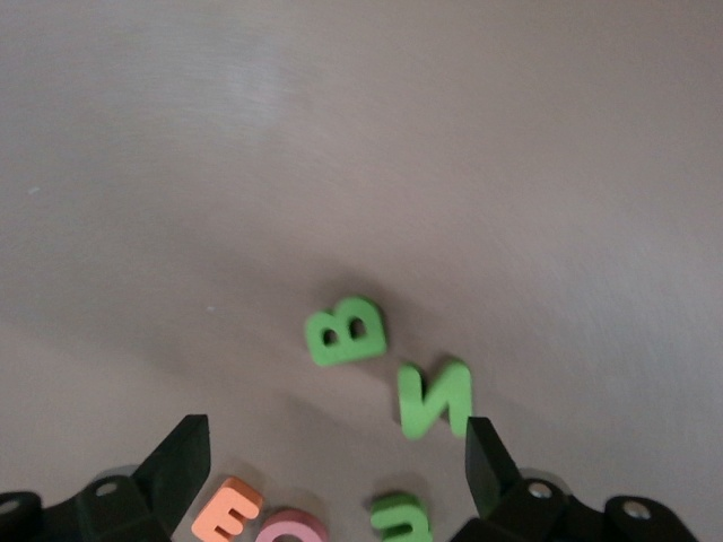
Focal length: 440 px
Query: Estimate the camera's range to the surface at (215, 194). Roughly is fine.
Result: About 18 centimetres.
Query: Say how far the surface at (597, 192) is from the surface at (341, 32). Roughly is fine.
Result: About 12 centimetres.
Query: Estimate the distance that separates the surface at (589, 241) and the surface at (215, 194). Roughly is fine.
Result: About 15 centimetres.
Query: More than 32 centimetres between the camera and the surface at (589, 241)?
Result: Nope.
